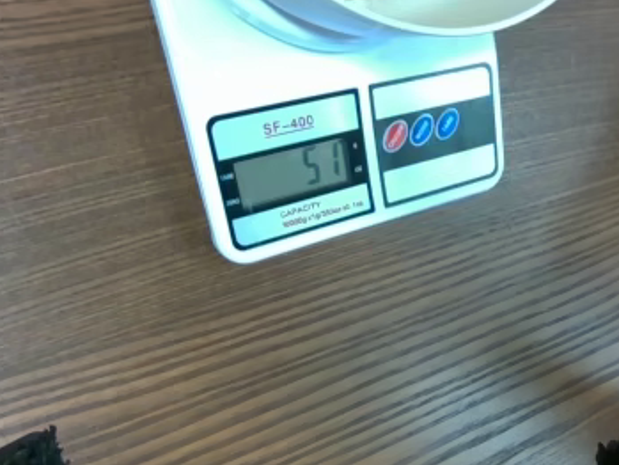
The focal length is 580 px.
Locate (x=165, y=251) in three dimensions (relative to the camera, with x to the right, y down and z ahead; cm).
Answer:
(-6.0, 0.8, 24.7)

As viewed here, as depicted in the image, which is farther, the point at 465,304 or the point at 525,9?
the point at 465,304

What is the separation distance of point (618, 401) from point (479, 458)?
0.114 metres

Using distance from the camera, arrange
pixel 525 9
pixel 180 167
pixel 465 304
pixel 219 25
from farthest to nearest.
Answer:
1. pixel 465 304
2. pixel 180 167
3. pixel 219 25
4. pixel 525 9

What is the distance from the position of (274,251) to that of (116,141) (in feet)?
0.254

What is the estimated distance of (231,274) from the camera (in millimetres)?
259

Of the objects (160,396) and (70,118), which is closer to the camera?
(70,118)

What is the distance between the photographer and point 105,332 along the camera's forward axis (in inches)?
9.49

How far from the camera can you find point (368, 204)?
0.863ft

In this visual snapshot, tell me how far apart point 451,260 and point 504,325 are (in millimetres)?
55

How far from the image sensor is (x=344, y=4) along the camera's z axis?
0.156 m

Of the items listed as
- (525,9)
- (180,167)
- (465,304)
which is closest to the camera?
(525,9)

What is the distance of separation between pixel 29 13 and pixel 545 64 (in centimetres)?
25.1

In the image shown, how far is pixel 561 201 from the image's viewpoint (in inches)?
12.85

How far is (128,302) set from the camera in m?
0.244

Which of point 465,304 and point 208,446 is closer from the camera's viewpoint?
point 208,446

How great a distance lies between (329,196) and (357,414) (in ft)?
0.376

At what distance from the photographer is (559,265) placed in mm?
330

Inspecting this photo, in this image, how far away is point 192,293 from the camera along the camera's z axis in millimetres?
253

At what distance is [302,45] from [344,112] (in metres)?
0.033

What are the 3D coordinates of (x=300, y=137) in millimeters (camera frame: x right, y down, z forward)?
(-3, -39, 244)

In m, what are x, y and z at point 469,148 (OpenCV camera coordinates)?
(0.078, -0.041, 0.279)

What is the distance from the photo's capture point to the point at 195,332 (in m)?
0.255
